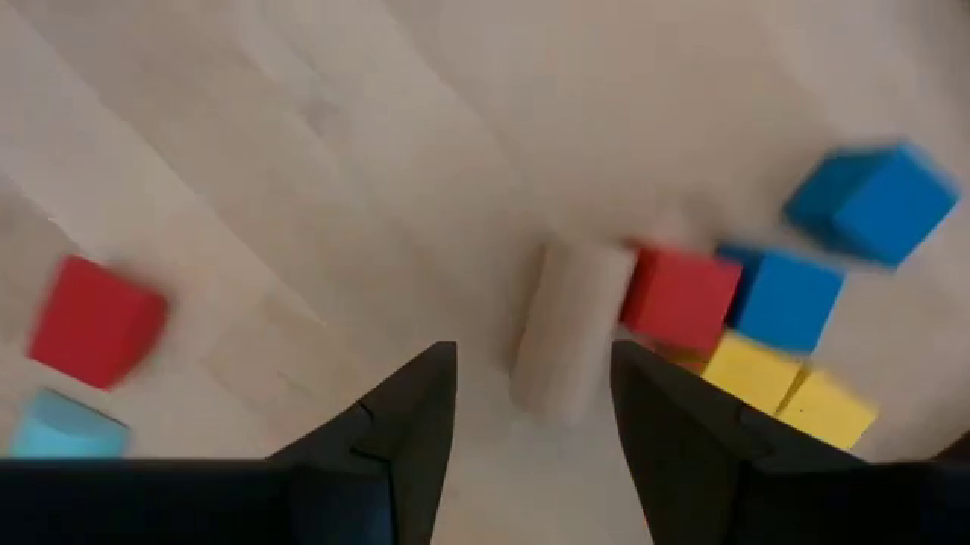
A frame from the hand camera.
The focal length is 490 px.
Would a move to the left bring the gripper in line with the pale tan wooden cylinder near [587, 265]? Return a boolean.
False
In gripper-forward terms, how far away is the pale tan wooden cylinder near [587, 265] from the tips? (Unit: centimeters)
5.1 centimeters.
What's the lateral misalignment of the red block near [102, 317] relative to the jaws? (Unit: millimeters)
Left: 137 millimeters.
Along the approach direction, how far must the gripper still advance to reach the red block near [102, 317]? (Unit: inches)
1.9 inches.
